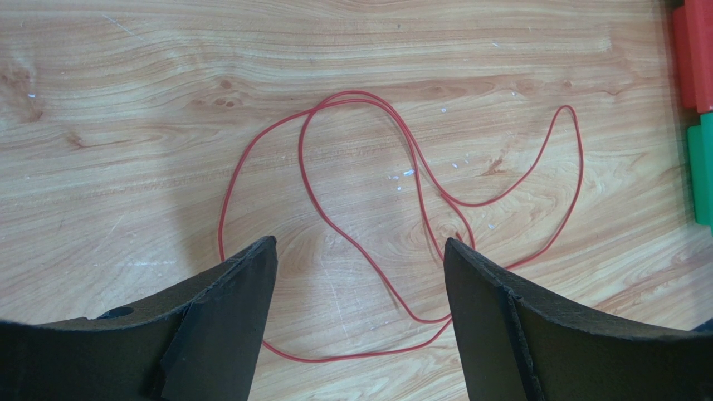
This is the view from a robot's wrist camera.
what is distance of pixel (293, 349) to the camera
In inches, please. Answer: 8.4 inches.
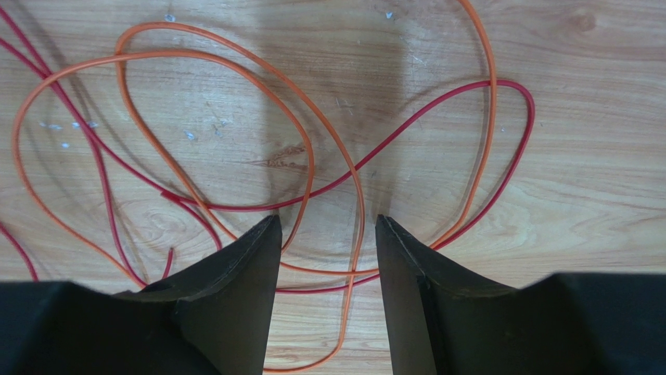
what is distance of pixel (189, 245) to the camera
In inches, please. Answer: 6.2 inches.
